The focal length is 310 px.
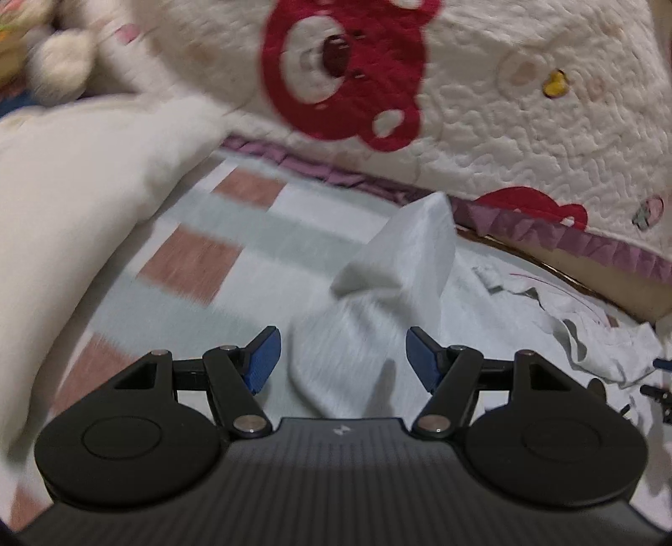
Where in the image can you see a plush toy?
(55, 72)

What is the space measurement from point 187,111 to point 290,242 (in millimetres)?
188

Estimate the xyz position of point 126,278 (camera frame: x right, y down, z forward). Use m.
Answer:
(-0.167, 0.007, 0.204)

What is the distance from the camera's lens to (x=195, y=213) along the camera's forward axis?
27.7 centimetres

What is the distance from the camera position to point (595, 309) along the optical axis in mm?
395

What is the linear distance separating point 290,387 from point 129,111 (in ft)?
0.997

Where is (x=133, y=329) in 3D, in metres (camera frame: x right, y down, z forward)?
(-0.142, 0.042, 0.180)

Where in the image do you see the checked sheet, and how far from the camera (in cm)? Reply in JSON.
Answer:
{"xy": [202, 261], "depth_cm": 24.3}

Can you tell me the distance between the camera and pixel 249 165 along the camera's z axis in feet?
1.195

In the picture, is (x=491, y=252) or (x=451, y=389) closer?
(x=451, y=389)

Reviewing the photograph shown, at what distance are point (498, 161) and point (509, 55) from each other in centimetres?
13.8

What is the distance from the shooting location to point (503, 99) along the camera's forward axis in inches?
11.42

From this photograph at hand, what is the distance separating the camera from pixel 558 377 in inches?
2.95

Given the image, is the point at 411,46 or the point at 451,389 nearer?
the point at 451,389

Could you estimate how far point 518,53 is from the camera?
0.249m

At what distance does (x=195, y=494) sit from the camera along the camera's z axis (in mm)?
40

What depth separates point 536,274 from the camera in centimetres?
39.4

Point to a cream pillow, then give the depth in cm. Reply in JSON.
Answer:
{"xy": [84, 202], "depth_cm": 16.5}

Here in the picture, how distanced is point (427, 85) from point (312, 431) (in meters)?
0.360
